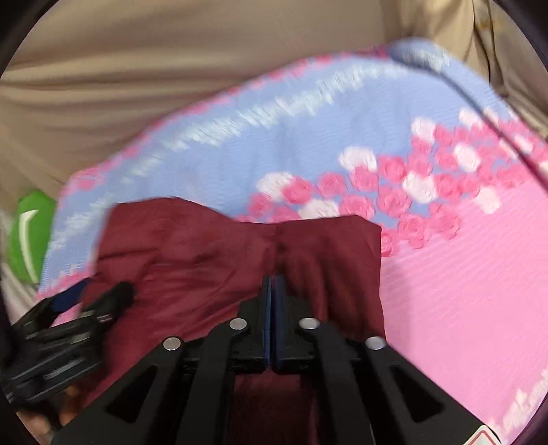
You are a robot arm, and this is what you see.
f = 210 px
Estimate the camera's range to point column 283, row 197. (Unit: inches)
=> Depth: 8.1 in.
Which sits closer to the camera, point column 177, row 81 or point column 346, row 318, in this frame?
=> Point column 346, row 318 is in front.
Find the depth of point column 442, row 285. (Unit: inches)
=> Maybe 4.6 in.
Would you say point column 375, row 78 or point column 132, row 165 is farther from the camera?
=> Point column 132, row 165 is the farther one.
